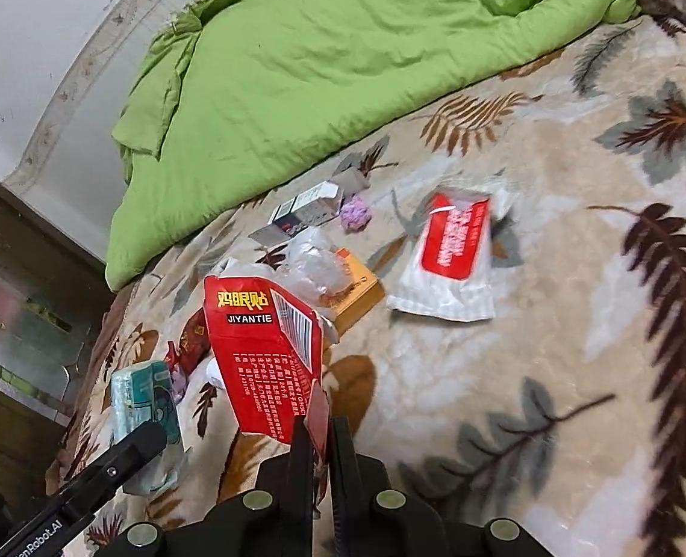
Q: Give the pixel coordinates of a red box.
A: (x=261, y=360)
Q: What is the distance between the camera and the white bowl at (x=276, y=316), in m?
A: not found
